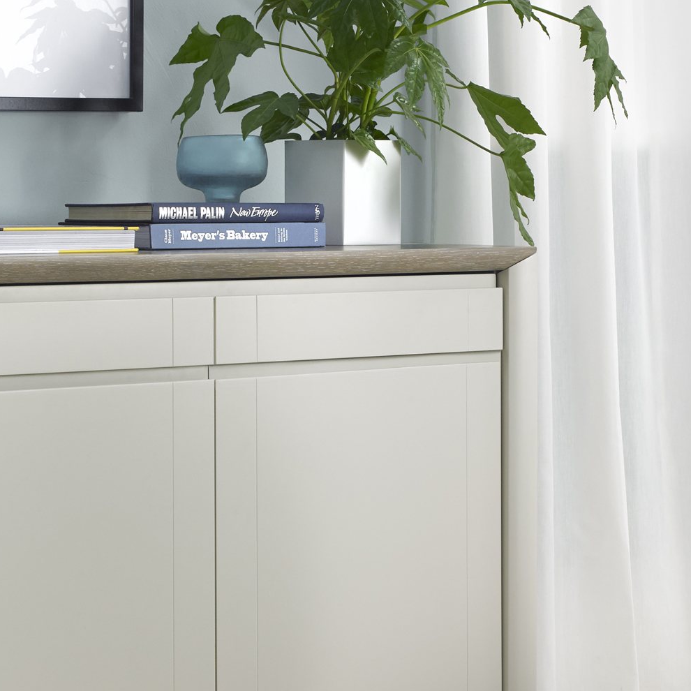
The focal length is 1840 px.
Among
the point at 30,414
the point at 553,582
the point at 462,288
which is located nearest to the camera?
the point at 30,414

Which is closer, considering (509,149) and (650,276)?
(509,149)

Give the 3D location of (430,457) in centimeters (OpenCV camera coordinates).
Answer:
(11, 14, 231)

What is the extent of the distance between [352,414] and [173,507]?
0.27 m

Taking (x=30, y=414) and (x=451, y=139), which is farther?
(x=451, y=139)

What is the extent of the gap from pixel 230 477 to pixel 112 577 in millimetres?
191

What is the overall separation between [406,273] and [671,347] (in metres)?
0.83

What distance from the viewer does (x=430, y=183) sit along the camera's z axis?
2.82 metres

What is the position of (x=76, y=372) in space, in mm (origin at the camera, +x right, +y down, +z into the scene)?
(-292, 29, 1991)

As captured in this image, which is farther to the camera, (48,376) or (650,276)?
(650,276)

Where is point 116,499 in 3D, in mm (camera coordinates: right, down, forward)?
(-253, 170, 2021)

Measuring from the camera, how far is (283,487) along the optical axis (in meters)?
2.16

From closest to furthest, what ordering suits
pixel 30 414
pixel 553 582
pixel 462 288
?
pixel 30 414 < pixel 462 288 < pixel 553 582

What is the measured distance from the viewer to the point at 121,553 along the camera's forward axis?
2027 millimetres

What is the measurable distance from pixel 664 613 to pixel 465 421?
80cm

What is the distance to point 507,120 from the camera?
2.44 meters

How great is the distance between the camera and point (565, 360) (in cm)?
286

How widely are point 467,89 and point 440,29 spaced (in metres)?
0.21

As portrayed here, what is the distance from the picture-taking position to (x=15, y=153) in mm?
2455

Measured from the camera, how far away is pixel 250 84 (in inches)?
105

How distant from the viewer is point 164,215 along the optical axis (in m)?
2.21

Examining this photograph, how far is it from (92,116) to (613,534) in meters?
1.01

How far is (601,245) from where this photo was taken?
9.27ft
